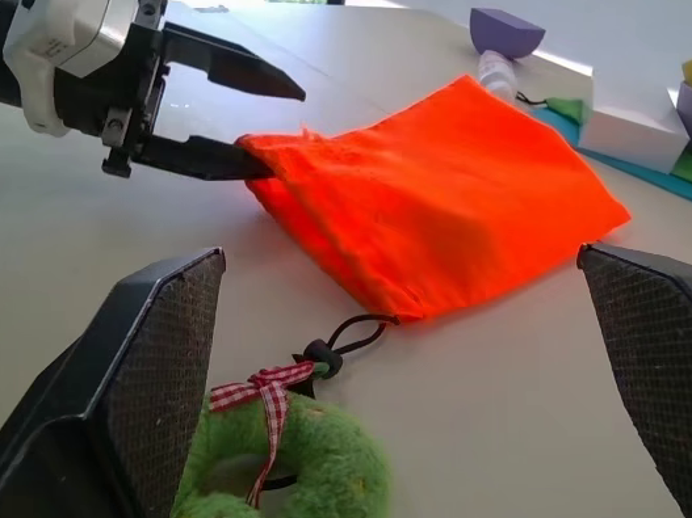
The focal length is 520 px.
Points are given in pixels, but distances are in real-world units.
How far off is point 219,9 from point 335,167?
0.535m

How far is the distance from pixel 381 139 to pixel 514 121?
0.315ft

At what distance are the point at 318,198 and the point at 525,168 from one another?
151mm

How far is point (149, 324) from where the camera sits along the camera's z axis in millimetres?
69

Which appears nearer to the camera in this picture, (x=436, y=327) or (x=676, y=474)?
(x=676, y=474)

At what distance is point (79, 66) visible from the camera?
7.43 inches

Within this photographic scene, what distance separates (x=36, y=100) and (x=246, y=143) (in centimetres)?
9.1

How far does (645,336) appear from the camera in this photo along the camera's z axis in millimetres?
79

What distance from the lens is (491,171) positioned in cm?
31.4

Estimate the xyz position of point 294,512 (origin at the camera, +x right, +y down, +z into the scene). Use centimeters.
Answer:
(-1.3, 6.6, 13.5)

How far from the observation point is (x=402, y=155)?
313mm

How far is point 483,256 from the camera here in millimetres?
256

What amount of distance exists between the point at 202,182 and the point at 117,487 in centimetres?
24.8

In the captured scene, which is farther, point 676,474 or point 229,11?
point 229,11

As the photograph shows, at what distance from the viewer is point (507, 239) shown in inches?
10.48

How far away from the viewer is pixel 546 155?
13.08 inches

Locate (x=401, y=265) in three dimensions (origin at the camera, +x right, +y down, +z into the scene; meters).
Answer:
(0.025, 0.003, 0.237)

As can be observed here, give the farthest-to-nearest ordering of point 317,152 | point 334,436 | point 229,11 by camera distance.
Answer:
point 229,11
point 317,152
point 334,436

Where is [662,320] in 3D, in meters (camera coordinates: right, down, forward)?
(0.046, 0.009, 0.075)

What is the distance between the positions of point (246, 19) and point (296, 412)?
0.635 metres

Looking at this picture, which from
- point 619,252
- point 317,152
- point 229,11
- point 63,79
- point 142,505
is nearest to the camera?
point 142,505

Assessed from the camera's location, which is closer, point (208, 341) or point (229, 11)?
point (208, 341)

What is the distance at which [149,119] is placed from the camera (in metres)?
0.228
